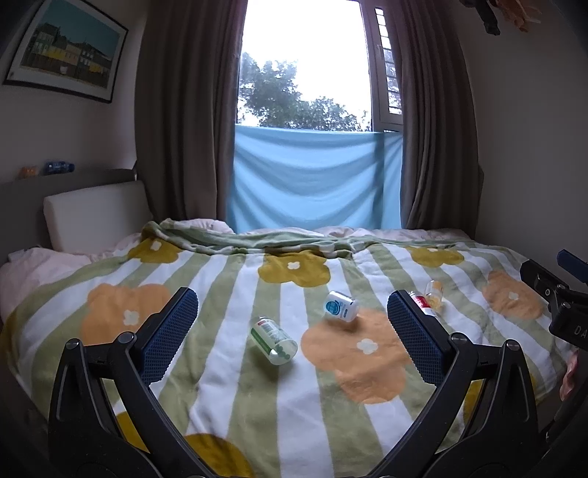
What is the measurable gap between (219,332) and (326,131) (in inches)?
47.86

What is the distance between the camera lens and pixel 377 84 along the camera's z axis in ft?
3.931

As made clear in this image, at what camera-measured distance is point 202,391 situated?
28.5 cm

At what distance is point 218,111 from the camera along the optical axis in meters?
1.027

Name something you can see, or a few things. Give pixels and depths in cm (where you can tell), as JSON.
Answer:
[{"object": "flowered blanket", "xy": [235, 375], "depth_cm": 34.1}, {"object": "blue label", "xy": [332, 307], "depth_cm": 51.2}, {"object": "white headboard cushion", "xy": [94, 216]}]

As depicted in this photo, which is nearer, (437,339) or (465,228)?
(437,339)

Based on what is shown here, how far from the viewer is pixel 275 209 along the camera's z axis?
134.1 cm

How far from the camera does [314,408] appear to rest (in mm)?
271

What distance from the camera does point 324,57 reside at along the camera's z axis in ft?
3.837

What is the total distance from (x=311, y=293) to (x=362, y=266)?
248 millimetres

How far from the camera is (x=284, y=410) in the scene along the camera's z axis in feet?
0.867

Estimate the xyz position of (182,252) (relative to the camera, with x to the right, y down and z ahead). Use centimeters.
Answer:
(-42.4, 10.1, 79.2)

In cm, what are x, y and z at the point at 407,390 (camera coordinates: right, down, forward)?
(19.9, 28.9, 28.2)

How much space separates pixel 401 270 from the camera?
0.696 m

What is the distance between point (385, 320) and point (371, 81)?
139.2 centimetres

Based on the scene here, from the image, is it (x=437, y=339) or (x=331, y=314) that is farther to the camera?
(x=331, y=314)

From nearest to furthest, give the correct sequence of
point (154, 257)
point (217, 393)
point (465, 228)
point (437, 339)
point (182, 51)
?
1. point (437, 339)
2. point (217, 393)
3. point (154, 257)
4. point (182, 51)
5. point (465, 228)

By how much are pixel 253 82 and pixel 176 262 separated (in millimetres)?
1128
